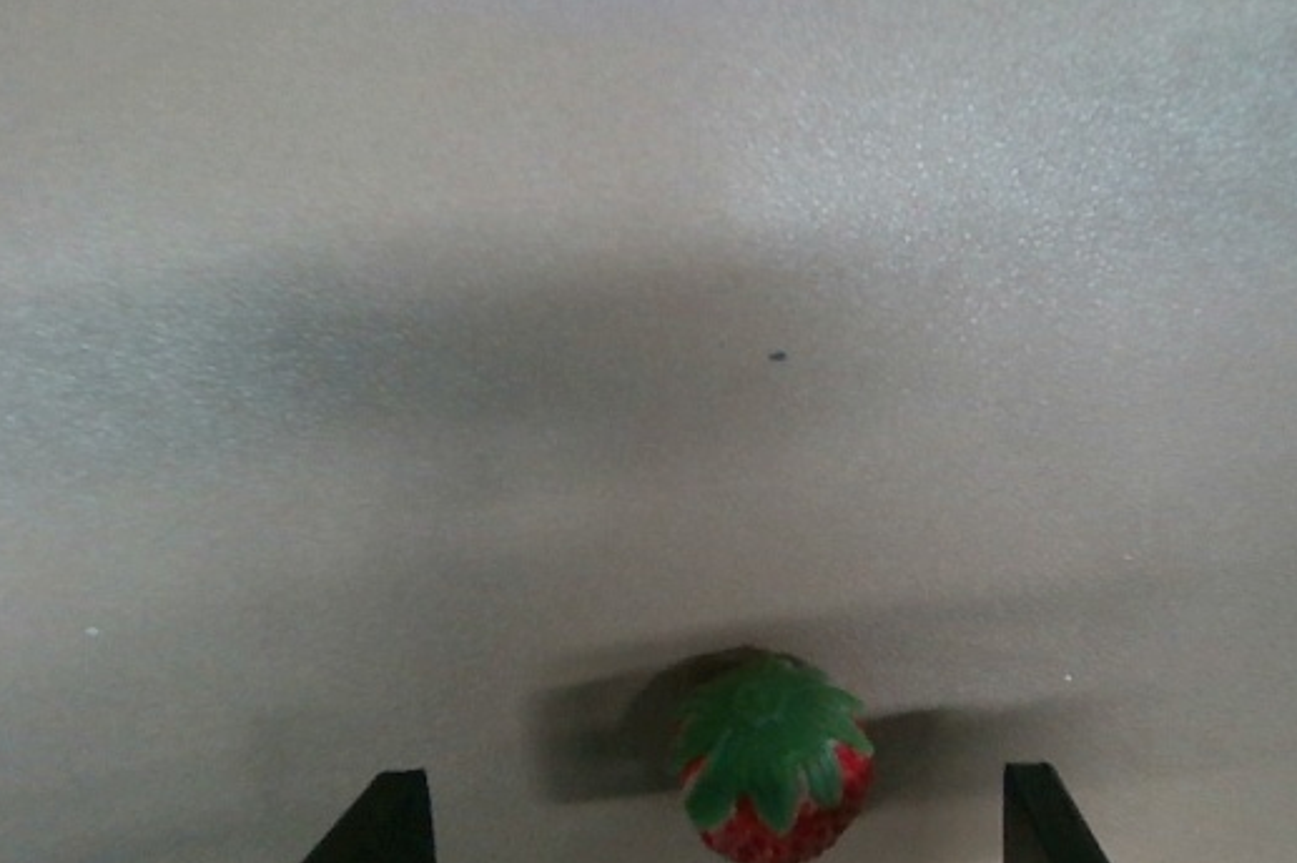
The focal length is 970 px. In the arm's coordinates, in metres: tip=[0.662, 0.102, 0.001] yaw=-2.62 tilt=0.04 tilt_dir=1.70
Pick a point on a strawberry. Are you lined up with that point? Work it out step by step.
Strawberry: pixel (776, 766)
Spot straight below the gripper: (719, 786)
Offset right in the picture: about 0.010 m
Offset up in the picture: about 0.014 m
Picture right, in the arm's axes = (cos(yaw), sin(yaw)) = (cos(-2.62), sin(-2.62)) = (-0.867, -0.498)
Picture up, in the arm's axes = (-sin(yaw), cos(yaw)) = (0.498, -0.867)
Move = offset right * picture right + offset up * picture up = 0.010 * (-0.867, -0.498) + 0.014 * (0.498, -0.867) = (-0.002, -0.017) m
Goal = tip + move = (0.662, 0.102) + (-0.002, -0.017) = (0.660, 0.085) m
Length of the move = sqrt((-0.002)^2 + (-0.017)^2) = 0.017 m
Lined up (within 0.02 m)? 0.017 < 0.02, so yes
